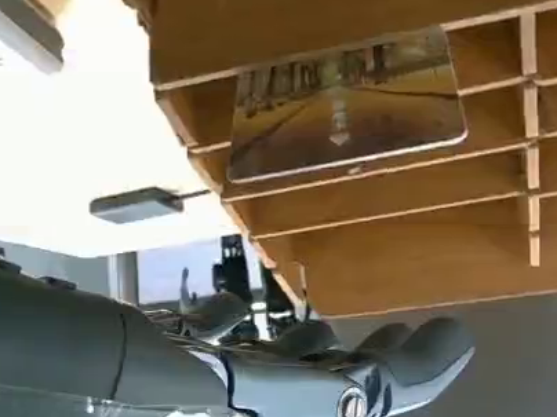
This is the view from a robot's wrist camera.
- camera proximity the surface at (x=523, y=174) vs the picture card at (x=343, y=102): The picture card at (x=343, y=102)
- the surface at (x=144, y=178) depth from viewpoint: 50.0 centimetres
- the picture card at (x=343, y=102)–the surface at (x=509, y=114) distance: 6.7 centimetres
- the surface at (x=509, y=114) depth (from camera): 17.7 centimetres
- the surface at (x=342, y=30) depth (from camera): 14.7 centimetres
- the surface at (x=426, y=197) distance from lens: 20.4 centimetres
- the surface at (x=208, y=160) camera depth: 19.2 centimetres
